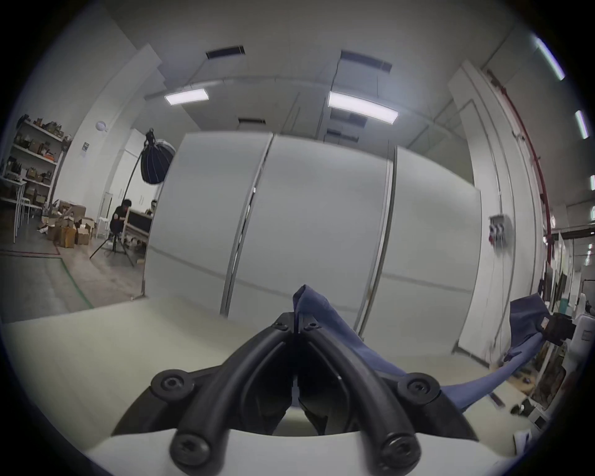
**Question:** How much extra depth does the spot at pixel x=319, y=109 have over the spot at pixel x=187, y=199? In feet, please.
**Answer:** It's 11.3 ft farther away.

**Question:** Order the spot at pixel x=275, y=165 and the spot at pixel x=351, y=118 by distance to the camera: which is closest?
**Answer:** The spot at pixel x=275, y=165 is nearer.

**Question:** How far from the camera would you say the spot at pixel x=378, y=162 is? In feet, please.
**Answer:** The camera is 4.1 ft from the spot at pixel x=378, y=162.

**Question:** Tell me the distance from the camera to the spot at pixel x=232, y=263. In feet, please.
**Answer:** About 4.1 ft from the camera.

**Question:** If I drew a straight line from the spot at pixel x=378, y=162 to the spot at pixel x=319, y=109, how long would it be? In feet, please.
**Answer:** ~16.5 ft

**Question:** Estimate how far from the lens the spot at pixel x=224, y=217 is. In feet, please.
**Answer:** 4.2 ft, roughly.

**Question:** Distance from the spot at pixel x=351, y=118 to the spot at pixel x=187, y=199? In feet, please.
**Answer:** Around 19.2 ft, point to point.

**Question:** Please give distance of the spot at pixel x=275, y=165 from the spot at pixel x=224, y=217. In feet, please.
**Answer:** Approximately 1.8 ft.

